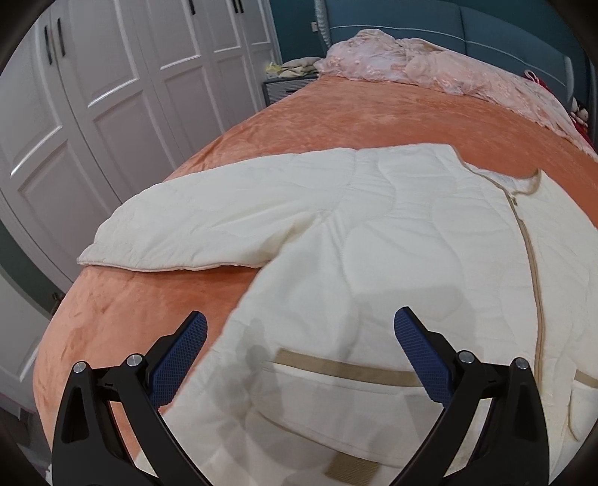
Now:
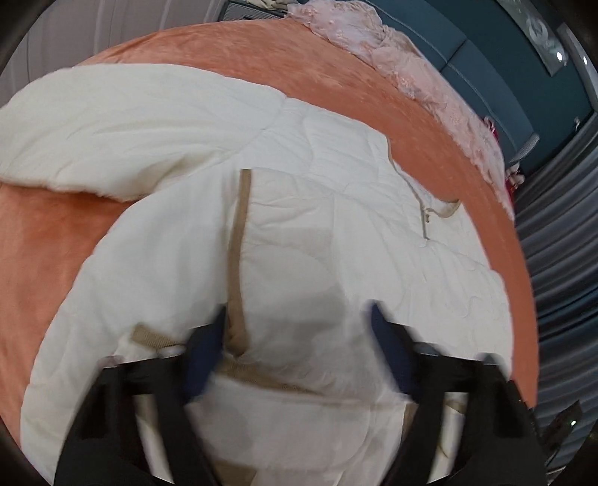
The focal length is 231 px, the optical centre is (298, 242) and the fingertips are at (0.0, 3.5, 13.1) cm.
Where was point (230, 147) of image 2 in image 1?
[327, 207]
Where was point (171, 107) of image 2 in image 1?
[268, 192]
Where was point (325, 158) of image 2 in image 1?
[405, 188]
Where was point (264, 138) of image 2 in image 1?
[350, 191]
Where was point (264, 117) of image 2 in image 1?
[344, 174]
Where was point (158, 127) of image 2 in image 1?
[264, 209]
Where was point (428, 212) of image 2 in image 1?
[514, 196]
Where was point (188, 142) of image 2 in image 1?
[292, 213]
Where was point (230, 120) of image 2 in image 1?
[319, 187]
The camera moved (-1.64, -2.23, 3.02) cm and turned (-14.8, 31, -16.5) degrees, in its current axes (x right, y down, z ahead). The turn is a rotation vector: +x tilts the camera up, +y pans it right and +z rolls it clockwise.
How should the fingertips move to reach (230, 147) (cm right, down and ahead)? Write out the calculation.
Match in image 1: (327, 207)
Lens distortion: too large to triangulate
Depth ≈ 16.1 cm
Right of the camera ≈ -5.3 cm
Down from the camera ≈ -7.3 cm
Offset = (right, down, depth) − fingertips = (-5.3, -7.3, 16.1) − (0.0, 3.5, 13.1) = (-5.3, -10.8, 3.0) cm
Between the fingers? no
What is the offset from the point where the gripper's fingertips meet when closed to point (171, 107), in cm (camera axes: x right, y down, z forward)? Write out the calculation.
Match in image 1: (268, 192)
Lens distortion: too large to triangulate
Depth ≈ 15.0 cm
Right of the camera ≈ -10.9 cm
Down from the camera ≈ -11.5 cm
Offset = (right, down, depth) − fingertips = (-10.9, -11.5, 15.0) − (0.0, 3.5, 13.1) = (-10.9, -15.0, 1.9) cm
Between the fingers? no
